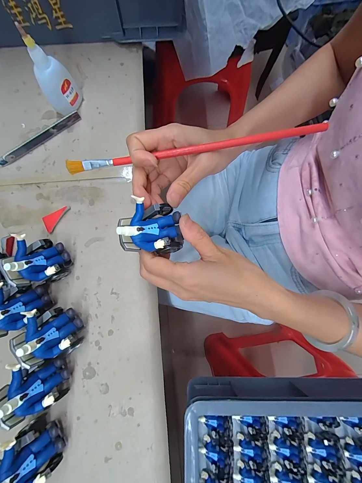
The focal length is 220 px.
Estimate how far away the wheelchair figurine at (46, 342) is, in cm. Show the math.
Edge pixels: (9, 340), (82, 340)
Physical size across the view ≈ 7.6 cm
Size in the image = 82 − 9 = 73 px
Depth = focal length × physical size / size in the image = 220 × 7.6 / 73 = 22.9 cm
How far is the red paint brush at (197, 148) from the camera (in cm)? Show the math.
Edge pixels: (66, 168), (326, 128)
Physical size across the view ≈ 26.5 cm
Size in the image = √((326 − 66)² + (168 − 128)²) = 263 px
Depth = focal length × physical size / size in the image = 220 × 26.5 / 263 = 22.2 cm
